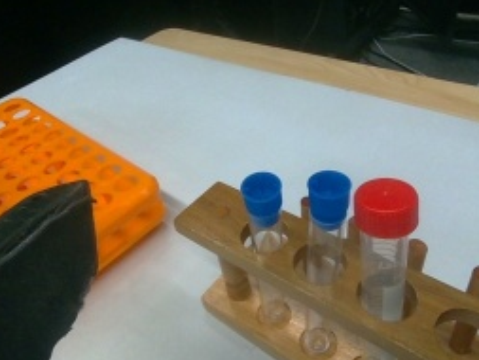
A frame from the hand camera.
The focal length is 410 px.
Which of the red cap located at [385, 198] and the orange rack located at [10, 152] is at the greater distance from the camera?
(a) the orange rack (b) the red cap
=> (a) the orange rack
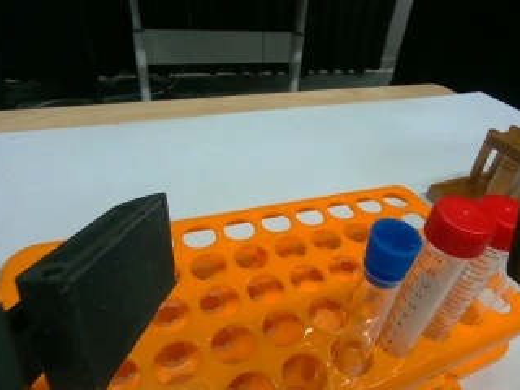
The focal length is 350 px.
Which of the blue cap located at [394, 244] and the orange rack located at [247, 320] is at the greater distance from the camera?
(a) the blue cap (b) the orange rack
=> (b) the orange rack
